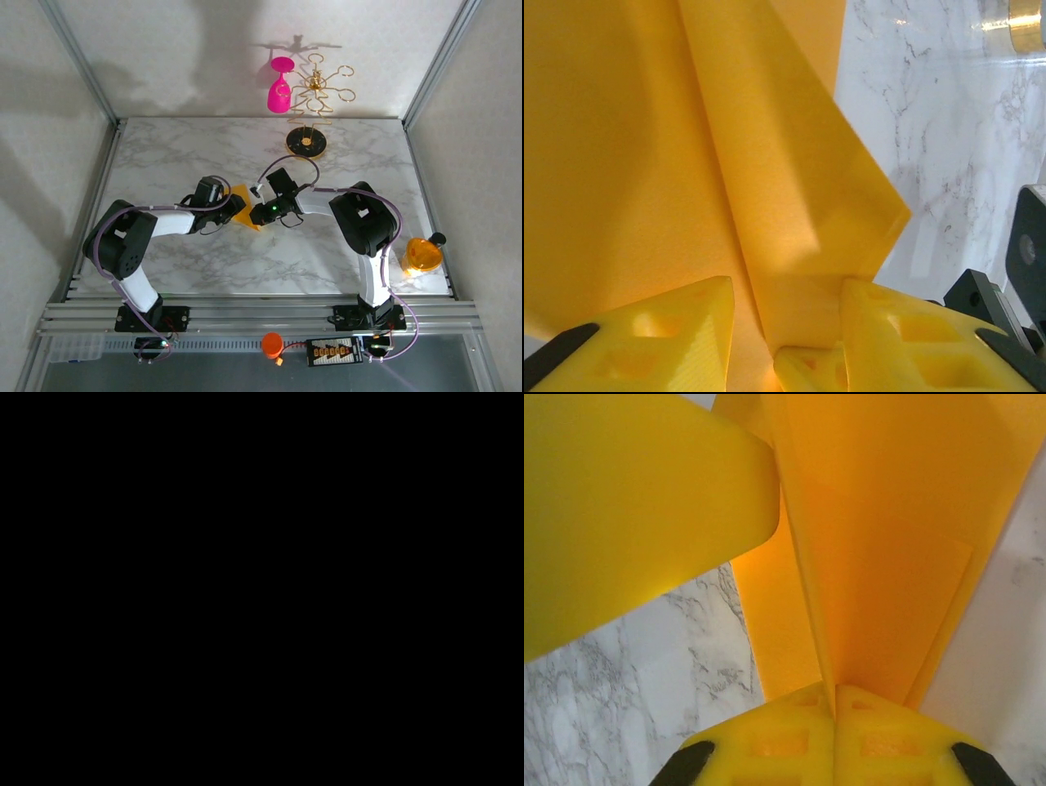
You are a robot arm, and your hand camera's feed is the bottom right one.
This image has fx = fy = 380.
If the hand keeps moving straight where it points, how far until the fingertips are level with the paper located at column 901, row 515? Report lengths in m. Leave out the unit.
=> 0.016
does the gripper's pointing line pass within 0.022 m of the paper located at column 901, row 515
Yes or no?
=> No
